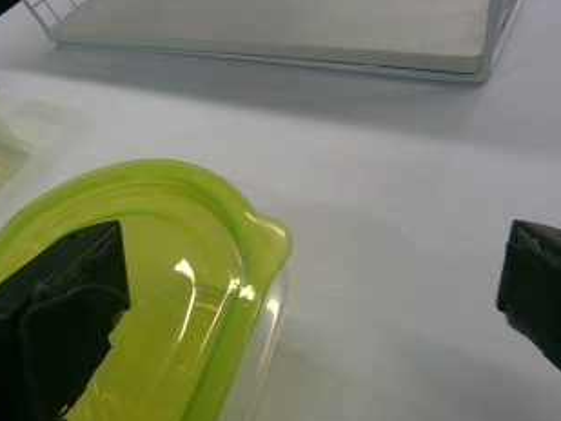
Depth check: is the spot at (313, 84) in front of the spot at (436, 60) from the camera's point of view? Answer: No.
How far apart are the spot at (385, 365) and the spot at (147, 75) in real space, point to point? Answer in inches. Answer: Around 10.3 in.
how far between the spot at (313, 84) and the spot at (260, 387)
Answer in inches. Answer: Around 6.7 in.
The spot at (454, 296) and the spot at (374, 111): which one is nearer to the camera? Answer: The spot at (454, 296).
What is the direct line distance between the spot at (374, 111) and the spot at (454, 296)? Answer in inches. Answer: Around 4.2 in.
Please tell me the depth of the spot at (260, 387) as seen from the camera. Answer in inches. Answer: Around 5.5 in.
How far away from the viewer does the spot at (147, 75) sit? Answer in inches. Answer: Around 11.6 in.
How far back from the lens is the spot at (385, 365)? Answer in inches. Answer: Around 5.3 in.
